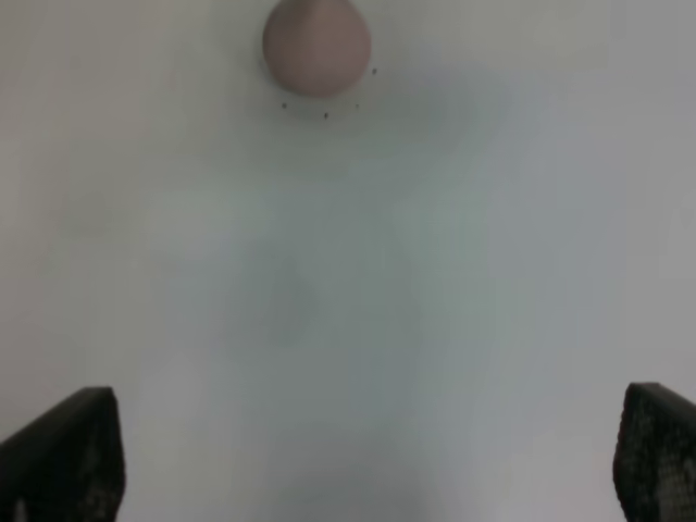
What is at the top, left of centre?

It is a smooth, rounded pinkish object, though I can't be sure exactly what it is.

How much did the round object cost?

Can't tell from the photo.

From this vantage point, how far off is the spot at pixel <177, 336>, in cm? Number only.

38.3

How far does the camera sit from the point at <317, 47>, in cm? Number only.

39.7

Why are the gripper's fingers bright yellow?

They aren't yellow; they're dark.

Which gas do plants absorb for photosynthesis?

Carbon dioxide.

